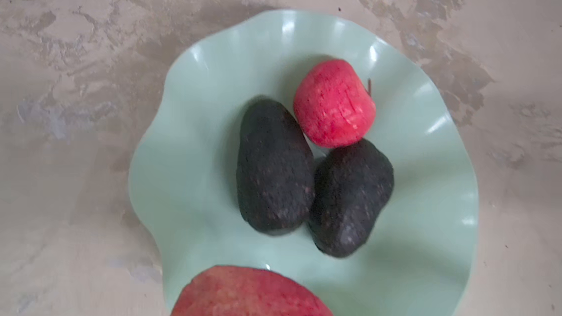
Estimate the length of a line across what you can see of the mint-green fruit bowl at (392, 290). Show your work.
Actual size ≈ 23.2 cm
Edge pixels: (148, 128), (476, 233)
Size in the image = sqrt((476 - 148)^2 + (233 - 128)^2) = 344 px
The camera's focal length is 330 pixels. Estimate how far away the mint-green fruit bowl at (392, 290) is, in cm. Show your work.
Depth = focal length * actual size / size in the image = 330 * 23.2 / 344 = 22.3 cm
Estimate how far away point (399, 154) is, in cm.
26.6
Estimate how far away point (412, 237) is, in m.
0.254
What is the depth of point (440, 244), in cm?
24.3
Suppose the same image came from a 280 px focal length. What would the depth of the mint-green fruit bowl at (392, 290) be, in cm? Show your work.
Depth = focal length * actual size / size in the image = 280 * 23.2 / 344 = 18.9 cm
